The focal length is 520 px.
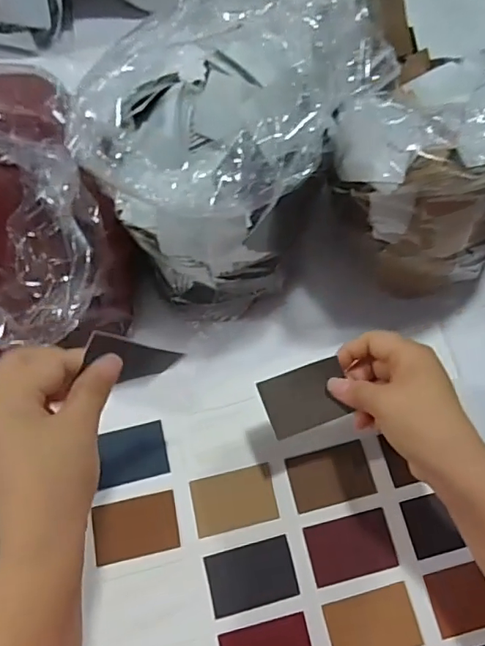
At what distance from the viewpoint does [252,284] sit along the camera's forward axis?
1.519ft

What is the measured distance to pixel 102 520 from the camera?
428 mm

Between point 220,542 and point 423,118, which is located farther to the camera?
point 220,542

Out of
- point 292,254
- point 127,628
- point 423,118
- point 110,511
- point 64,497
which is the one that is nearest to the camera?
point 64,497

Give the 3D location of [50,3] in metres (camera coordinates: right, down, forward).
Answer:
(-0.208, -0.352, 0.678)

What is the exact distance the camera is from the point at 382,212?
41.5 cm

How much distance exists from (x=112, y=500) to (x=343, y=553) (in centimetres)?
19.6

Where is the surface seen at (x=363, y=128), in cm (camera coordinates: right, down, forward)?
(8.8, -13.6, 38.5)

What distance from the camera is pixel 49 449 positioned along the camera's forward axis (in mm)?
297

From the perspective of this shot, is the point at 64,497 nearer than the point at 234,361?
Yes

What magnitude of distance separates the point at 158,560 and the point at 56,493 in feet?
0.503

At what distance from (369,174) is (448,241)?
0.088 meters

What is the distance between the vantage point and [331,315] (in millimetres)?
500

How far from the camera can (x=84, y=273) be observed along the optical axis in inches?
16.49

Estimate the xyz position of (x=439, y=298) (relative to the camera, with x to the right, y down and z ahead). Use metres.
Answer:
(0.182, -0.021, 0.466)

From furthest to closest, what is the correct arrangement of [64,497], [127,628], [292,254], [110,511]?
[292,254] > [110,511] > [127,628] > [64,497]

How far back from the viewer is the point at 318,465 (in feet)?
1.396

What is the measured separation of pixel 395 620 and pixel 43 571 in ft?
0.839

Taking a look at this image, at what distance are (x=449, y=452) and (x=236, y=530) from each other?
0.193m

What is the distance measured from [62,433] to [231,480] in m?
0.171

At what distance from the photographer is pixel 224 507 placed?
0.422m

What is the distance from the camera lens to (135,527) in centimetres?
42.2

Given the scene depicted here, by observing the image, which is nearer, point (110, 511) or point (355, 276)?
point (110, 511)
